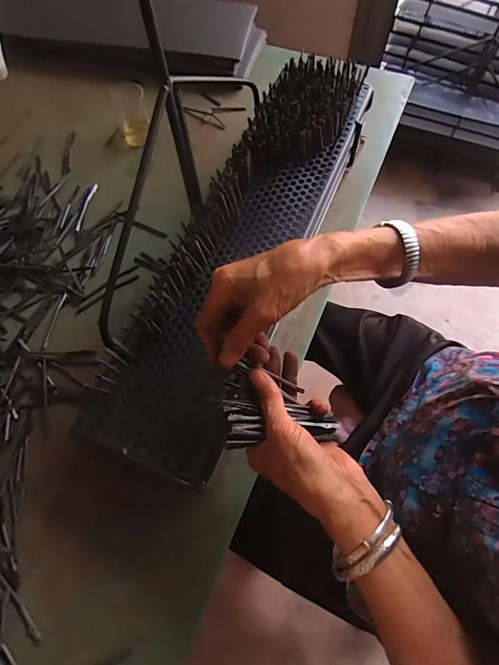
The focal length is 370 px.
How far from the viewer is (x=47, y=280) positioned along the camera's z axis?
1.752ft

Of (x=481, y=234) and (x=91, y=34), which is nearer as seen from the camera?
(x=481, y=234)

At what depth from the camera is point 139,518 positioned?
40.8 cm

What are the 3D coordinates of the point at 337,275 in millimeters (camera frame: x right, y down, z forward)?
(76, -49, 320)

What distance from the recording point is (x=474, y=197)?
139.9 cm

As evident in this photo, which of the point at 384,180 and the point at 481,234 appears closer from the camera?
the point at 481,234

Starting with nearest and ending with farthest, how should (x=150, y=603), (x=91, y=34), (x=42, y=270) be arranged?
(x=150, y=603)
(x=42, y=270)
(x=91, y=34)

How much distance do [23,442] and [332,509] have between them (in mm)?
372

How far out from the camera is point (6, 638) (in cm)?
36.3

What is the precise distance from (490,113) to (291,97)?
1.237 m

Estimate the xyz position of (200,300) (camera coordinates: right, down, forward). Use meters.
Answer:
(-0.056, -0.037, 0.426)

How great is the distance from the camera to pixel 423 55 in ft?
4.505

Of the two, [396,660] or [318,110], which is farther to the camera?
[318,110]

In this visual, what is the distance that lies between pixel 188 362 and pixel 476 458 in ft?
0.916

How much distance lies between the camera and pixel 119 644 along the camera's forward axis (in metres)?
0.364

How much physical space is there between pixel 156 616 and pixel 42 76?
36.57 inches

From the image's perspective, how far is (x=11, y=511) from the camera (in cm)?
41.1

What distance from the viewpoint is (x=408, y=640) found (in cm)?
24.3

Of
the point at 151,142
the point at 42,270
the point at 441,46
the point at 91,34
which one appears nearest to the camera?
the point at 151,142

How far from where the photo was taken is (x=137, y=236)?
57.0 cm

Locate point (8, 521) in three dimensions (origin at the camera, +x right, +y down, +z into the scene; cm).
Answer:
(-26.4, 20.8, 40.6)

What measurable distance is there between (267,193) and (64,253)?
313 millimetres

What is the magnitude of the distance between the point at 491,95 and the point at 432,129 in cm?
27.0
